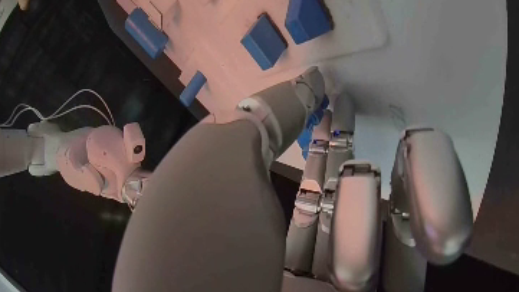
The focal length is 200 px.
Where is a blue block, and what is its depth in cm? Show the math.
Position in the image: (263, 42)
Opposite edges: (253, 27), (277, 59)
Size in pixels = sqrt((277 - 253)**2 + (59 - 27)**2) = 40 px
Real size ~ 2.1 cm
Distance from the camera = focal length * real size / size in pixels = 200 * 2.1 / 40 = 10.5 cm
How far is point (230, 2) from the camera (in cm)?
12.1
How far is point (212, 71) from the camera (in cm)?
22.0
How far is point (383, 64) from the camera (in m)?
0.088
